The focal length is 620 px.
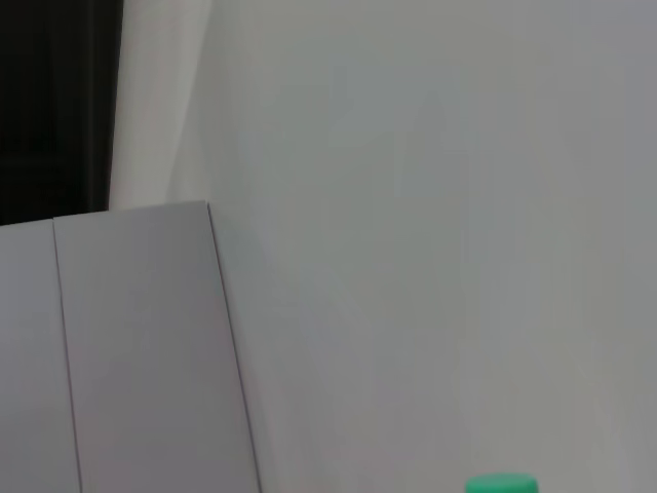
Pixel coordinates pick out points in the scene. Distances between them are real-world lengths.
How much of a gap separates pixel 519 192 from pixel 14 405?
0.432 m

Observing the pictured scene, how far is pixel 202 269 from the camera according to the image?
58.3 centimetres

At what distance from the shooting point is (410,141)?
300 mm

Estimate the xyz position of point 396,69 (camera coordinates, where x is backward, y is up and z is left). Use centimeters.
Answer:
(-30.4, 8.7, -3.0)

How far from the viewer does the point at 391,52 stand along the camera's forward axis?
307 millimetres

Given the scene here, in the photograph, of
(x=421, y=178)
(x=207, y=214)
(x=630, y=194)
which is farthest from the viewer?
(x=207, y=214)

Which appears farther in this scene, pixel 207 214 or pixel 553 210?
pixel 207 214

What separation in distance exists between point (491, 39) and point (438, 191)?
69mm

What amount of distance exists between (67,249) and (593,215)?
45.8 centimetres

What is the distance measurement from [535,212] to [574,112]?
3.9 cm

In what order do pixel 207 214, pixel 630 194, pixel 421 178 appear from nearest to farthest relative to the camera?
pixel 630 194
pixel 421 178
pixel 207 214

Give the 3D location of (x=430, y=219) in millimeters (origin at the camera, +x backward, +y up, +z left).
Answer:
(-291, 13, -45)

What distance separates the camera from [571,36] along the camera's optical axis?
8.36 inches

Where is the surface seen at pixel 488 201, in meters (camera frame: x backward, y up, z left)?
(-0.255, 0.019, -0.063)

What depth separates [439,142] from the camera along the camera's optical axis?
279 millimetres

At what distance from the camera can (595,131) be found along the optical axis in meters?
0.207

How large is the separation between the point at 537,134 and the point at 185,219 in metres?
0.424

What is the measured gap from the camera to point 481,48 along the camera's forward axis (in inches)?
9.89

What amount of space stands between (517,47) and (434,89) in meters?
0.051

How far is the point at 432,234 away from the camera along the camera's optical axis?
290 millimetres

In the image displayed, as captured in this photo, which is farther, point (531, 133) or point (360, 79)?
point (360, 79)

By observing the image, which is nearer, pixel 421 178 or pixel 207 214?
pixel 421 178

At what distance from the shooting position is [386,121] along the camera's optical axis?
0.316 metres
